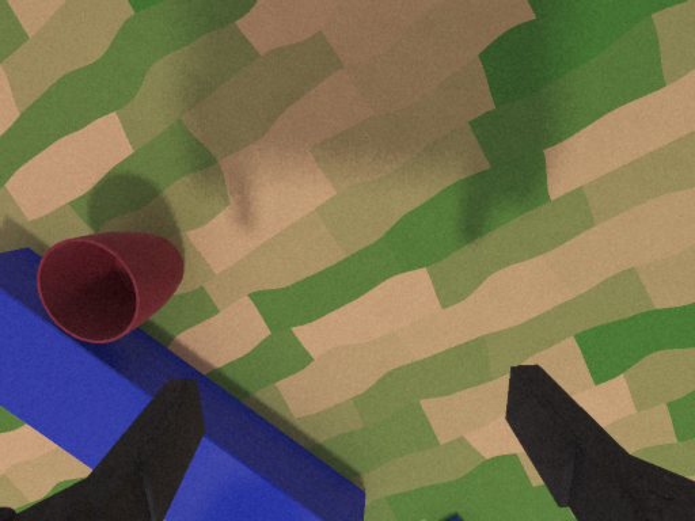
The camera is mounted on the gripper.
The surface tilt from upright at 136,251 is 2 degrees.
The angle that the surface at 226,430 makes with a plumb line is 0 degrees.
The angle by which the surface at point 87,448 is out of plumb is 90 degrees.
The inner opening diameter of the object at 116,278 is 4.4 centimetres.
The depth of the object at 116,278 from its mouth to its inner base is 4.0 centimetres.
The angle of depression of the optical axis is 74 degrees.
